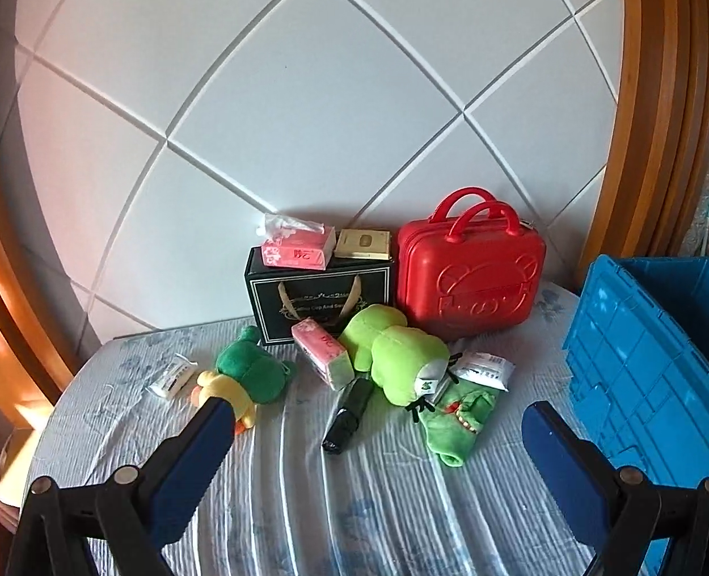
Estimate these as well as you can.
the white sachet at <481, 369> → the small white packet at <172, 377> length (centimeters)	60.3
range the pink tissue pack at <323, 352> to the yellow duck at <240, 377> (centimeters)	14.8
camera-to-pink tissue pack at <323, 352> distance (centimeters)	58.8
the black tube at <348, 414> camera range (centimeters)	54.5
